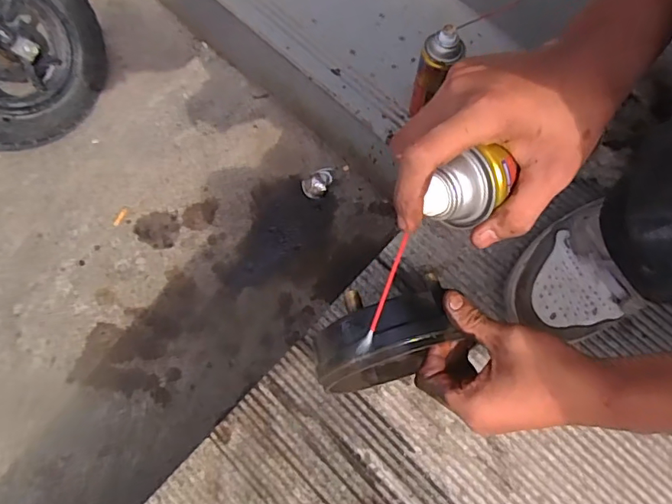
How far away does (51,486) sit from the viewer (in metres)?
0.82

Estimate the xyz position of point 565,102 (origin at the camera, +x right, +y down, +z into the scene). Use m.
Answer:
(0.121, -0.079, 0.258)

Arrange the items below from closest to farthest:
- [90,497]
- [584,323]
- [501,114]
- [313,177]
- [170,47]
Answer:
[501,114] → [584,323] → [90,497] → [313,177] → [170,47]

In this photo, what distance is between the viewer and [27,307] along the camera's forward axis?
914 millimetres

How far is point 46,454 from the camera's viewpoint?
32.80 inches

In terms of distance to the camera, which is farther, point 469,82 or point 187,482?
point 187,482

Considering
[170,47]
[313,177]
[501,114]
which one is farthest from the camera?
[170,47]

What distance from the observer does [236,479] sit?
20.07 inches

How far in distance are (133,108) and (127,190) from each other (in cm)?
19.4

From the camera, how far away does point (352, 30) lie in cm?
87.5

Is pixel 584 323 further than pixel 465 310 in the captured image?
Yes

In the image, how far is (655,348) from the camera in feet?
1.56

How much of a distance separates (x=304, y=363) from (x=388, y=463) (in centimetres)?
12.2

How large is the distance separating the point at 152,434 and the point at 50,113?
2.002 ft

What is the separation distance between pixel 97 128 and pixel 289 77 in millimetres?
420

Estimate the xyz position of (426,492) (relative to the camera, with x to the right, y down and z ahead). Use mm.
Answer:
(85, 218, 481)

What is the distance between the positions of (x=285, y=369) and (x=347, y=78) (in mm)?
520

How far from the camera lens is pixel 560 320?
0.44 m

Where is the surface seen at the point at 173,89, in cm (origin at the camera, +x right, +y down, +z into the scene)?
(-33.5, -34.3, 106.6)

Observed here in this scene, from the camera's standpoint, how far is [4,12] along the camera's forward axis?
89.6 centimetres

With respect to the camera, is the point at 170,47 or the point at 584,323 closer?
the point at 584,323

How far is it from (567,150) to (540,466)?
0.33 m

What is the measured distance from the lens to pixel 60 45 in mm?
971
